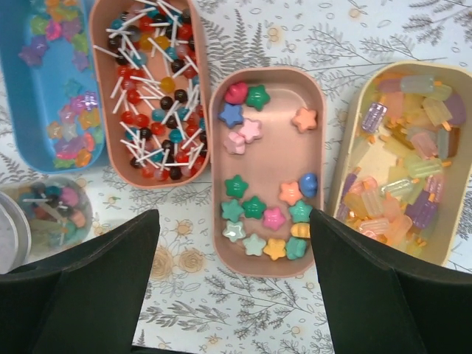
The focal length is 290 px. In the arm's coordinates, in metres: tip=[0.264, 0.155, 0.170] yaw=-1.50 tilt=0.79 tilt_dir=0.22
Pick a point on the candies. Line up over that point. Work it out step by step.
Candies: pixel (254, 209)
Spot straight below the gripper: (258, 185)
Error right in the picture ≈ -0.003 m
Error up in the picture ≈ -0.023 m
Picture right, in the arm's axes = (cos(yaw), sin(yaw)) = (cos(-1.50), sin(-1.50)) = (0.071, -0.997)
Picture up, in the arm's axes = (-sin(yaw), cos(yaw)) = (0.997, 0.071)
Move = error right × picture right + error up × picture up = -0.003 × (0.071, -0.997) + (-0.023) × (0.997, 0.071) = (-0.023, 0.001) m
Goal = tip + move = (0.264, 0.155) + (-0.023, 0.001) = (0.241, 0.156) m
Length of the move = √((-0.023)² + 0.001²) = 0.023 m
Lined up before the move (within 0.02 m)? 0.023 ≥ 0.02, so no
